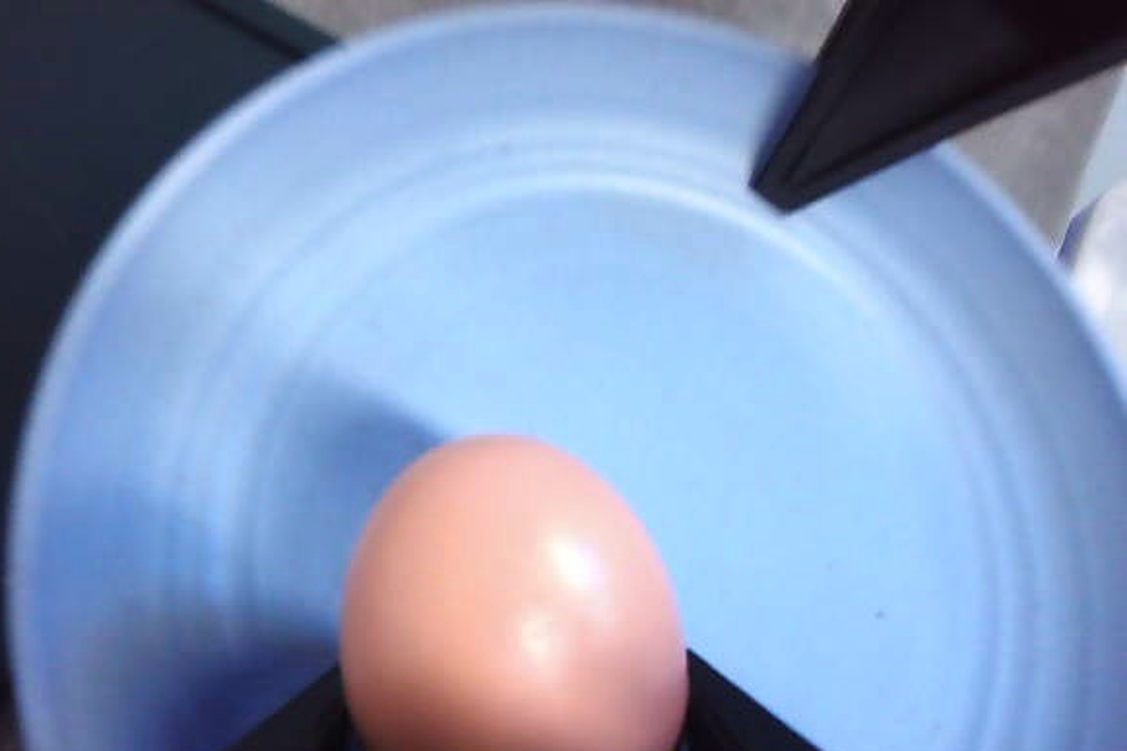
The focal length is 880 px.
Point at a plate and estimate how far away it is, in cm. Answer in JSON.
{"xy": [478, 222], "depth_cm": 18.7}
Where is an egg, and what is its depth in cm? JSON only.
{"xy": [513, 658], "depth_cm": 9.7}
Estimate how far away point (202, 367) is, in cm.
16.3
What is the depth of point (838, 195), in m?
0.198
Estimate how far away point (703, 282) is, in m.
0.195
